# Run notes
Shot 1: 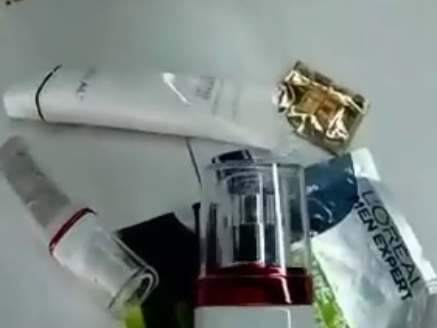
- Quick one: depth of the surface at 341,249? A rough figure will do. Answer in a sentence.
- The camera is 0.15 m from the surface at 341,249.
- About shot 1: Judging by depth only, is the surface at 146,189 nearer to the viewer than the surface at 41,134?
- Yes
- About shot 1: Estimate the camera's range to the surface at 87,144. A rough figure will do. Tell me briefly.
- Maybe 0.20 m.
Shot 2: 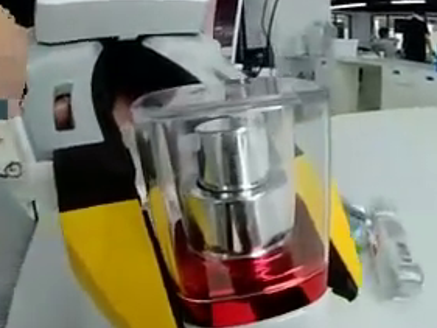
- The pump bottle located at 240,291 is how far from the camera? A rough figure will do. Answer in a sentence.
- The pump bottle located at 240,291 sits about 0.07 m away.
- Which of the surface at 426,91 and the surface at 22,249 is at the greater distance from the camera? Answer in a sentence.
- It would be the surface at 426,91.
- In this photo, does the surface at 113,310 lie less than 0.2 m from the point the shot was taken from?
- Yes
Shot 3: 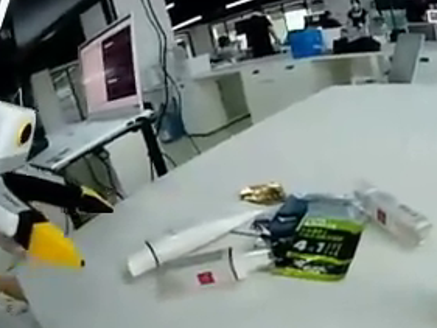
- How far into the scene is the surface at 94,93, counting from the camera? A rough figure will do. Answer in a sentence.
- It's roughly 0.91 m from the lens.
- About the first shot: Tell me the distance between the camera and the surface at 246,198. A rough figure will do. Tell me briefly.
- 0.10 m or so.
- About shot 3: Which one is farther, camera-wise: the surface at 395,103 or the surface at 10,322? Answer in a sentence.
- It would be the surface at 395,103.
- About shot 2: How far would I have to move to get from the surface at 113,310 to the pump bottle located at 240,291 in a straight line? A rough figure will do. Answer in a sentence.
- It's about 0.03 m.
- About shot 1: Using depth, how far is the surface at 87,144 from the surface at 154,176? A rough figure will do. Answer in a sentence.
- The distance is about 0.06 m.
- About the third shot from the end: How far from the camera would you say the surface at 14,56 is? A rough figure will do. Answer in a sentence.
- It's 0.27 m away.
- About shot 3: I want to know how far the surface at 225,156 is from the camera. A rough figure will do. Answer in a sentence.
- The surface at 225,156 sits about 0.72 m away.
